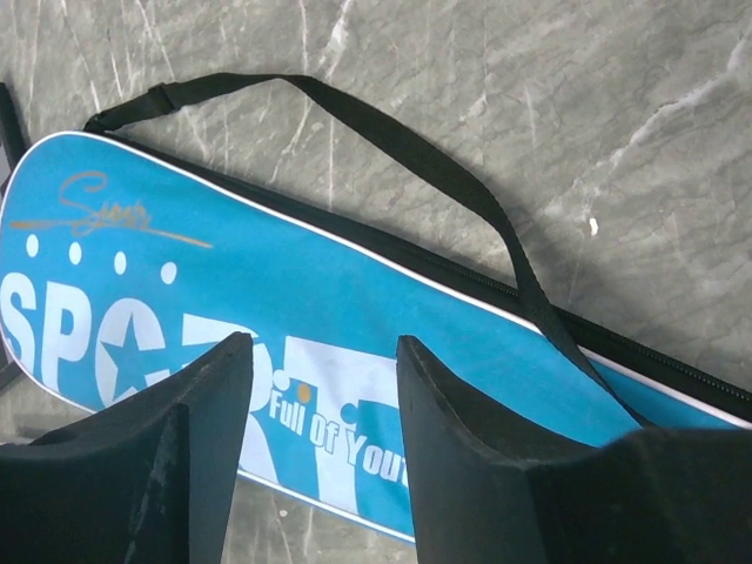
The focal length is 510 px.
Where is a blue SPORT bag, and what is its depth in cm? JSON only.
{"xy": [161, 257], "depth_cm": 36.8}
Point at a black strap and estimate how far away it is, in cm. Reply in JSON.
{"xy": [378, 128], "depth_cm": 29.6}
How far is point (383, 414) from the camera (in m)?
0.27
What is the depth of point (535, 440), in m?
0.07
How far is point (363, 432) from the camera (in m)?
0.28
